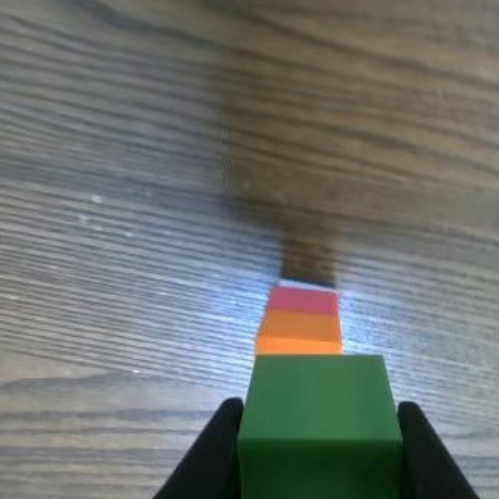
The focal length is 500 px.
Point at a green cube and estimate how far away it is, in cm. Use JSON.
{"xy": [321, 452], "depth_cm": 7.9}
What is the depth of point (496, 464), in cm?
24.4
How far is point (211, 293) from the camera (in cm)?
22.5
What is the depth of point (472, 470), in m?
0.245
